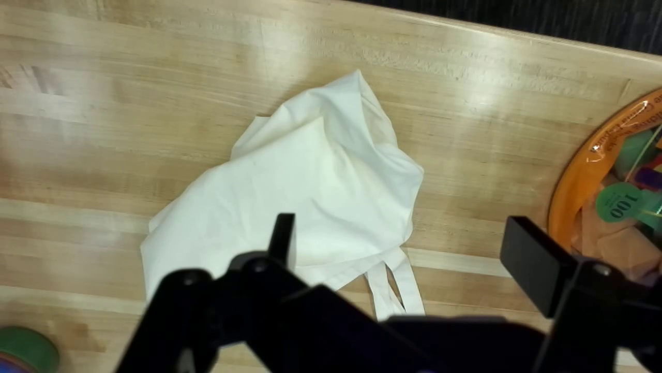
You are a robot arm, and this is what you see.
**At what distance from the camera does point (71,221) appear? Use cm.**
Approximately 44.6 centimeters

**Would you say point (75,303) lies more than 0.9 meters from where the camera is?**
No

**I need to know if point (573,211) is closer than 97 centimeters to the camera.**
Yes

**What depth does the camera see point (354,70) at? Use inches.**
Approximately 15.2 inches

